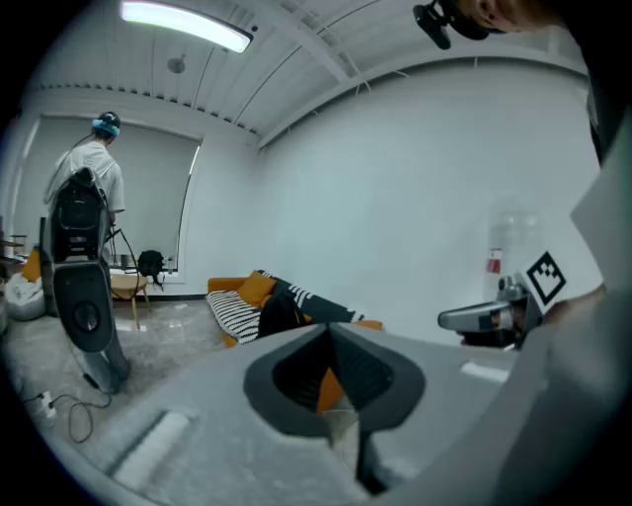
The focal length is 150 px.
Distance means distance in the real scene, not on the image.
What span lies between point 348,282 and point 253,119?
2.633 metres

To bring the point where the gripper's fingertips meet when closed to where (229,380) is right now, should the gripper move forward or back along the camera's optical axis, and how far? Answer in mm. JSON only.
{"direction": "back", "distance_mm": 61}

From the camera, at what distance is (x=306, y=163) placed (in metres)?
1.506

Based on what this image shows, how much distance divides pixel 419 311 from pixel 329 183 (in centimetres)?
120.9

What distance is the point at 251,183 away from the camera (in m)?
2.265

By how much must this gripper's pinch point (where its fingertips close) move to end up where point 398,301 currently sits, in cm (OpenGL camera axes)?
(47.0, -24.7, -71.4)

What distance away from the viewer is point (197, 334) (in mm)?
1199

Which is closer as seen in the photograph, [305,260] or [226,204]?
[305,260]

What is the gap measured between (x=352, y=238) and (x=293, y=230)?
2.290ft

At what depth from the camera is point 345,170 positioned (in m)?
1.164

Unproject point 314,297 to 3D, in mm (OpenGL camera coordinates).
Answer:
(-46, -386, -1236)

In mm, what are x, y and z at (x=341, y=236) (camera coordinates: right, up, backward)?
(166, 124, -1152)

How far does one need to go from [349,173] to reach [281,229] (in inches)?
37.84

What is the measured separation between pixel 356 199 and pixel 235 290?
1.730 m

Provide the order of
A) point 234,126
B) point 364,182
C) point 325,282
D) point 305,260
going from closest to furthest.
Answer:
point 364,182 < point 325,282 < point 305,260 < point 234,126

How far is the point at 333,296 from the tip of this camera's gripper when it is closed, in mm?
1088

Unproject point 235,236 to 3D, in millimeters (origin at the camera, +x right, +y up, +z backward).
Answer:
(-1361, 257, -2215)

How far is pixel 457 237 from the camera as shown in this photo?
0.635 m

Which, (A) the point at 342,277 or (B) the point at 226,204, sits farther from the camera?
(B) the point at 226,204

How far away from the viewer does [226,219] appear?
2091mm

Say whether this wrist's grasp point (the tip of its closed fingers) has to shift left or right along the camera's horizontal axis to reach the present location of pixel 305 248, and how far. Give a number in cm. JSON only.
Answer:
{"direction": "left", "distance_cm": 14.3}

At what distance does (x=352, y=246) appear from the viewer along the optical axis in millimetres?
1079

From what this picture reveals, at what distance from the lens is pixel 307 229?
140.6 cm

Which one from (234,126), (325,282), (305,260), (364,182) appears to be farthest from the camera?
(234,126)

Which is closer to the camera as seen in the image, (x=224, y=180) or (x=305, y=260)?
(x=305, y=260)

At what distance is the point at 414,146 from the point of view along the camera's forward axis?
79.3cm

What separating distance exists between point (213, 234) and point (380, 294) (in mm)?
2349
